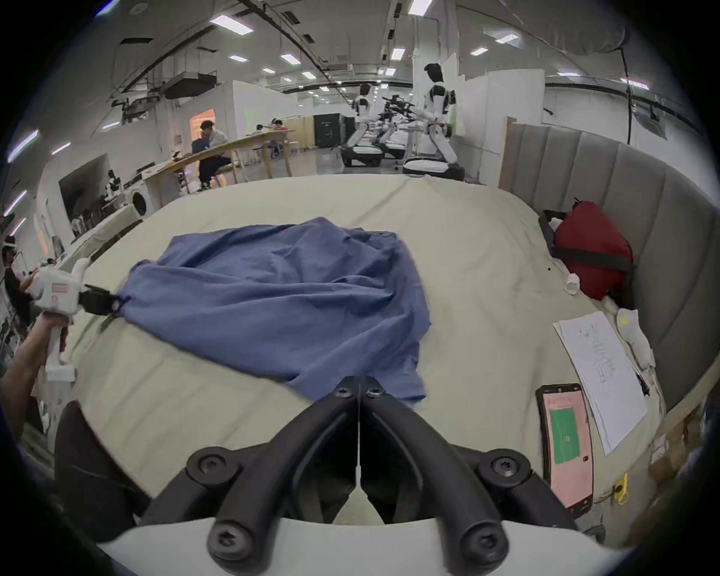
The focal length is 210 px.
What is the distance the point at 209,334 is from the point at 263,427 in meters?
0.108

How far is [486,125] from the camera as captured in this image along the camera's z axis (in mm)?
1981

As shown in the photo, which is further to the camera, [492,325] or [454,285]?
[454,285]

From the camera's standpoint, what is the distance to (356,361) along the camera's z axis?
0.165 m

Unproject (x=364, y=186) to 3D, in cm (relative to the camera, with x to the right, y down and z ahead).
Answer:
(1.5, -36.0, 70.2)

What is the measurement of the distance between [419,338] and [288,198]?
61.8 cm

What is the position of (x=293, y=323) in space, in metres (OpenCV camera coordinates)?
(-0.064, 0.034, 0.197)

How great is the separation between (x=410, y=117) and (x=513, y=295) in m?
2.711

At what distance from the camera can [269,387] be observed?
7.20 inches

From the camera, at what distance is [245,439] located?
142 millimetres

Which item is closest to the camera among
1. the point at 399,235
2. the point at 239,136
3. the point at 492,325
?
the point at 492,325

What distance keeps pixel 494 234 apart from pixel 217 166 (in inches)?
132.35

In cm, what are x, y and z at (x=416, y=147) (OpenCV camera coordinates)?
(107.1, -268.0, 338.0)

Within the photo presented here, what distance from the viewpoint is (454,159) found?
6.404ft

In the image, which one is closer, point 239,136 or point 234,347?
point 234,347

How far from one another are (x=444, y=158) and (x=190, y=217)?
2422mm

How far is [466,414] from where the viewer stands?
6.28 inches

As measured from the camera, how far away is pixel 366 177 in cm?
83.4

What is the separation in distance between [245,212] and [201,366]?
1.726 ft

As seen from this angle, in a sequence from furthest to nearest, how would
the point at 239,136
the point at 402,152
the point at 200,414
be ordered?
the point at 239,136 > the point at 402,152 > the point at 200,414

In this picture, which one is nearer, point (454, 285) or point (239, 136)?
point (454, 285)

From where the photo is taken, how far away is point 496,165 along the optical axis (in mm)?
2087

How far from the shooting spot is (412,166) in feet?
6.714
